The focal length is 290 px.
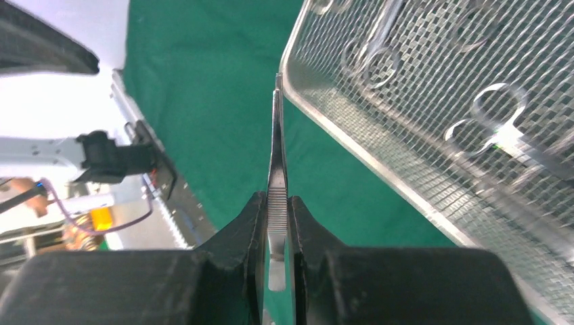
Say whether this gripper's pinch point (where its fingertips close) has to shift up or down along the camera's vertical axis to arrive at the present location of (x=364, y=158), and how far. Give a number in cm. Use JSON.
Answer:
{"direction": "up", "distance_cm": 2.3}

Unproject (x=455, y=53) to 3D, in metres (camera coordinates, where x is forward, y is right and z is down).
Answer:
(0.204, 0.122, -0.080)

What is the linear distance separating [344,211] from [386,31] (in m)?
0.167

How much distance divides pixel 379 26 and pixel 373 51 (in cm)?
2.0

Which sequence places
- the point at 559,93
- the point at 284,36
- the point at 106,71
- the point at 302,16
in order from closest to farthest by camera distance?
the point at 559,93, the point at 302,16, the point at 284,36, the point at 106,71

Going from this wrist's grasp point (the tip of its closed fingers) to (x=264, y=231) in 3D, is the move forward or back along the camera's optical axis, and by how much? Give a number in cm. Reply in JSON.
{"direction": "back", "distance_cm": 4.1}

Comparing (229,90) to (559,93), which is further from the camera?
(229,90)

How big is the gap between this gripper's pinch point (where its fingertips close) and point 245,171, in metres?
0.257

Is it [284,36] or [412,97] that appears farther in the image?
[284,36]

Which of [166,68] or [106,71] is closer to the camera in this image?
[166,68]

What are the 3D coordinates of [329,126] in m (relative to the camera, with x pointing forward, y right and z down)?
(0.213, 0.034, -0.028)

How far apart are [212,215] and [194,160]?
9.8 centimetres

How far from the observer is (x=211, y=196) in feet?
1.552

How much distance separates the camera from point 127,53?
673 millimetres

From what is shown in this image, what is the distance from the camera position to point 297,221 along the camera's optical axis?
0.102 m

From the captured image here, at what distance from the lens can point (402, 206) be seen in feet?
0.820

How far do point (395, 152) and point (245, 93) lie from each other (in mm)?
228

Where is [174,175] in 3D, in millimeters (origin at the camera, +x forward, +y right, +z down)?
(559, -208, 18)

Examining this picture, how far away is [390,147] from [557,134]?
3.76 inches

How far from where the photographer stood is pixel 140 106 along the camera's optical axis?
0.651m

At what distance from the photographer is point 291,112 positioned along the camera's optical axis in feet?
1.074

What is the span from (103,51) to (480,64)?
78.7 centimetres

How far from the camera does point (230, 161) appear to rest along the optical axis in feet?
1.390

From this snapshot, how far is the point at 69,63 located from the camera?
0.127 metres

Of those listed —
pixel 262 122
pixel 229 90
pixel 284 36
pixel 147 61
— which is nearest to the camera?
pixel 284 36

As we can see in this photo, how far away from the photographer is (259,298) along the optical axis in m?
0.096

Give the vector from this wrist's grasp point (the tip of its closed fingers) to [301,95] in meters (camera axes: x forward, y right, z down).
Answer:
(0.083, 0.017, -0.074)
